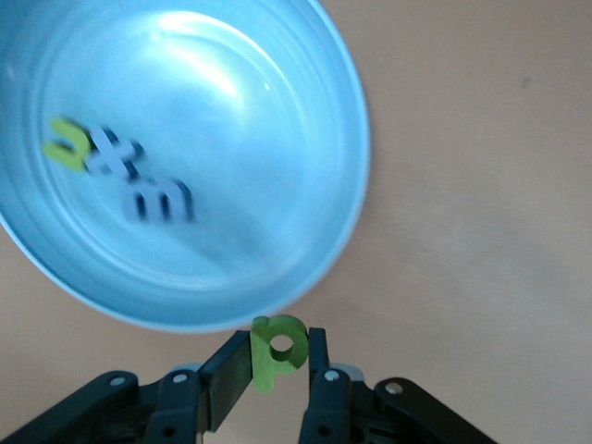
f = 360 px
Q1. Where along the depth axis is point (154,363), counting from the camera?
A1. around 0.249 m

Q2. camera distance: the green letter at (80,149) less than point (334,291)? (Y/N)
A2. Y

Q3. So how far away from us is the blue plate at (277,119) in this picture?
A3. around 0.190 m

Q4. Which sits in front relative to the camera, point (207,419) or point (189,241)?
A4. point (207,419)

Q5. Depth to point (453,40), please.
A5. around 0.181 m

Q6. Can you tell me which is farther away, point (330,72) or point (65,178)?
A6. point (65,178)

